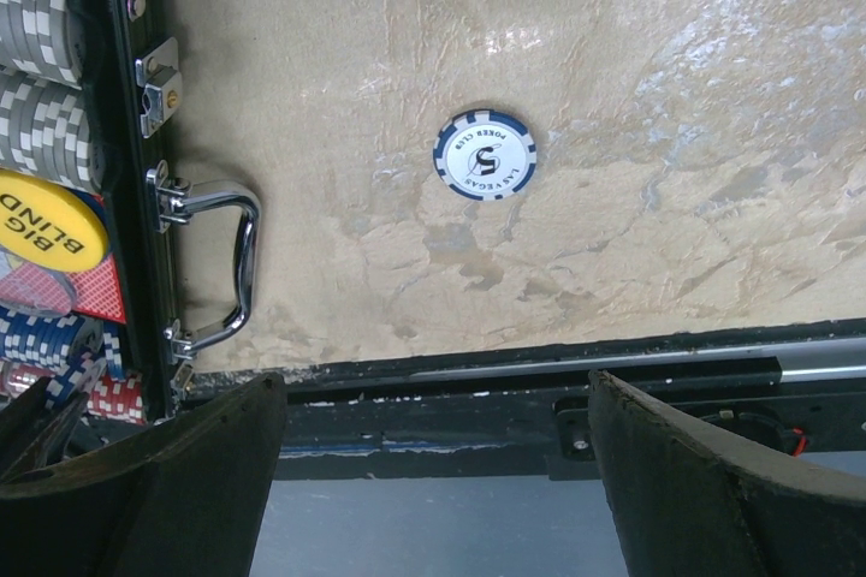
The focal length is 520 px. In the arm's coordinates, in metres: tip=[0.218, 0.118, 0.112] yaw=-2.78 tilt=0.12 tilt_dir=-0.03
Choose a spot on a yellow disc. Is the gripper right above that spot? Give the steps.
Yellow disc: at (34, 216)
Going straight down, the gripper lands at: (463, 191)
Error right in the picture ~ -0.169 m
Error up in the picture ~ 0.001 m
Picture right, in the arm's axes = (cos(yaw), sin(yaw)) = (cos(-2.78), sin(-2.78)) = (-0.935, -0.354)
Picture up, in the arm's axes = (-sin(yaw), cos(yaw)) = (0.354, -0.935)
Move = error right * picture right + error up * picture up = -0.169 * (-0.935, -0.354) + 0.001 * (0.354, -0.935) = (0.158, 0.059) m
Goal = tip + move = (0.218, 0.118) + (0.158, 0.059) = (0.376, 0.177) m
Length of the move = sqrt(0.158**2 + 0.059**2) = 0.169 m
Lined up (within 0.02 m)? 0.169 >= 0.02, so no
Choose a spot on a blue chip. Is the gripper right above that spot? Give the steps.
Blue chip: at (484, 153)
Going straight down, the gripper lands at: (463, 191)
Error right in the picture ~ 0.008 m
Error up in the picture ~ 0.018 m
Picture right, in the arm's axes = (cos(yaw), sin(yaw)) = (cos(-2.78), sin(-2.78)) = (-0.935, -0.354)
Picture up, in the arm's axes = (-sin(yaw), cos(yaw)) = (0.354, -0.935)
Move = error right * picture right + error up * picture up = 0.008 * (-0.935, -0.354) + 0.018 * (0.354, -0.935) = (-0.001, -0.020) m
Goal = tip + move = (0.218, 0.118) + (-0.001, -0.020) = (0.217, 0.098) m
Length of the move = sqrt((-0.001)**2 + (-0.020)**2) = 0.02002 m
Lined up (within 0.02 m)? 0.02002 >= 0.02, so no
